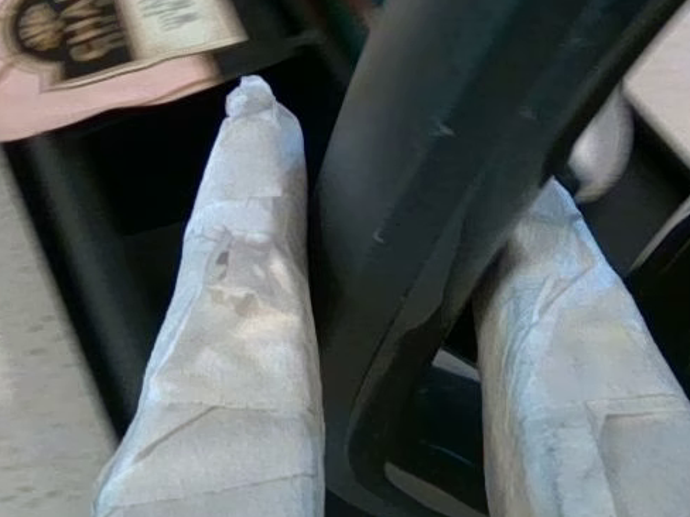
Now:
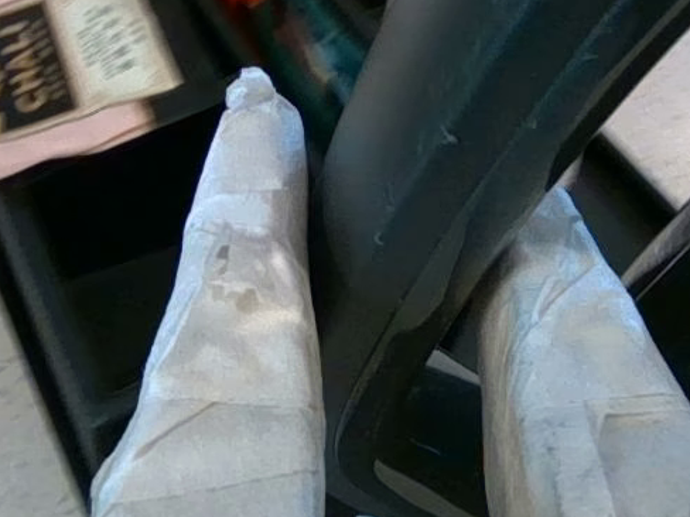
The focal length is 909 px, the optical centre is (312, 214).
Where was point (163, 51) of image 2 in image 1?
[224, 6]
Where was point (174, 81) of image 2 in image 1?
[236, 36]
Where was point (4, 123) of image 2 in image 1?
[62, 72]
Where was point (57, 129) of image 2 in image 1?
[116, 79]
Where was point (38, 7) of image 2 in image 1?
out of view
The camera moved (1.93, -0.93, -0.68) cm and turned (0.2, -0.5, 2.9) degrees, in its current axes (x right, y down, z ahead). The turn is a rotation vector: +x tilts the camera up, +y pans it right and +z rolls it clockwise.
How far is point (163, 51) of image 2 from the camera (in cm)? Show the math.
In image 1: (224, 6)
Lens distortion: small
With the camera's turn undone = (224, 6) rotated by (-0.2, 0.5, -2.9) degrees = (222, 14)
Disparity in x = 222 − 163 = 59 px
Pixels from centre = 222 − 312 = -90 px
Depth = (focal length × move right − pixels from centre × move ahead) / disparity = (909 × 1.93 − (-90) × (-0.68)) / 59 = (1754.37 − 61.2) / 59 = 1693.17 / 59 = 28.7 cm
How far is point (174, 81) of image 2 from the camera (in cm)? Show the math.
In image 1: (236, 36)
Lens distortion: small
With the camera's turn undone = (236, 36) rotated by (-0.2, 0.5, -2.9) degrees = (235, 43)
Disparity in x = 235 − 174 = 61 px
Pixels from centre = 235 − 312 = -77 px
Depth = (focal length × move right − pixels from centre × move ahead) / disparity = (909 × 1.93 − (-77) × (-0.68)) / 61 = (1754.37 − 52.36) / 61 = 1702.01 / 61 = 27.9 cm
